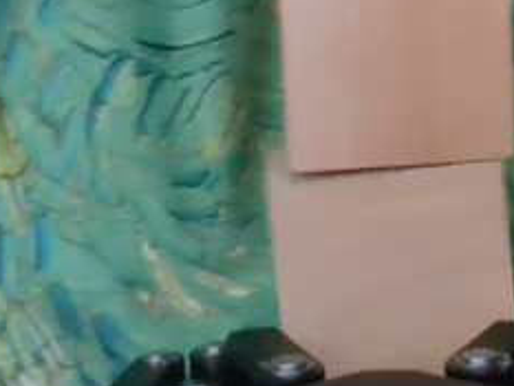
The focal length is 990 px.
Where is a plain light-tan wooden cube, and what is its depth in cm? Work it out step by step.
Position in the image: (391, 254)
Edge pixels: (275, 265), (511, 260)
Apparent size = sqrt((511 - 275)^2 + (265 - 260)^2) = 236 px
Actual size: about 6.0 cm
Depth = focal length * actual size / apparent size = 990 * 6.0 / 236 = 25.2 cm
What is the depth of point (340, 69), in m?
0.245
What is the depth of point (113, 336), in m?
0.297
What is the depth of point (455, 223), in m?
0.251
